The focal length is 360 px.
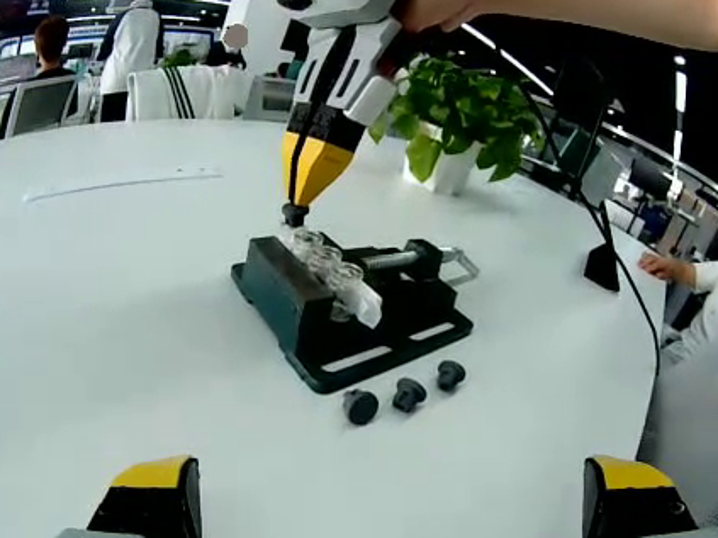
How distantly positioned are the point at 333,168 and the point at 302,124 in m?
0.04

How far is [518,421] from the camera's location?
197mm

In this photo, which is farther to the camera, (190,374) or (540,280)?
(540,280)

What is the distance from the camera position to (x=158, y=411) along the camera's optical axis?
0.482ft

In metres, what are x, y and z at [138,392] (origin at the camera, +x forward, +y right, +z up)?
(0.152, -0.115, -0.059)

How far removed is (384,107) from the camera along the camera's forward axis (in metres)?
0.20

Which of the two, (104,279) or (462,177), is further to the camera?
(462,177)

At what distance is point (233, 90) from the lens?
980 millimetres

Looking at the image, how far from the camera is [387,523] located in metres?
0.12

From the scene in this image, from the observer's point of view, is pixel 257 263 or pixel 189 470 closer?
pixel 189 470

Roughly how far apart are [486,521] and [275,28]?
16.295ft

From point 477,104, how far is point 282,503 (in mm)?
662

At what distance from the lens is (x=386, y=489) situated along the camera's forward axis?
14.1 centimetres

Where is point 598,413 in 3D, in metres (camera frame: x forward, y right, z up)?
(0.217, 0.186, -0.108)

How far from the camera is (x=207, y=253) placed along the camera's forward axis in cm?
29.3

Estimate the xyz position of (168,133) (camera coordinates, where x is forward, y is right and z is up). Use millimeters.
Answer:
(701, -435, 320)

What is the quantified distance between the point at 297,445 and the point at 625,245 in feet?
4.25

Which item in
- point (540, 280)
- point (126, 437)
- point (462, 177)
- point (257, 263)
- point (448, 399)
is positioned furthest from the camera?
point (462, 177)

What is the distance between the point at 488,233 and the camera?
1.819ft

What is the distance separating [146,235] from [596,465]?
0.36 m

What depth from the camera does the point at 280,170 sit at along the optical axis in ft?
1.88

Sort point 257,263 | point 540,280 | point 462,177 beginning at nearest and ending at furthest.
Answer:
1. point 257,263
2. point 540,280
3. point 462,177

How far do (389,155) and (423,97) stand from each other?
34.4 cm
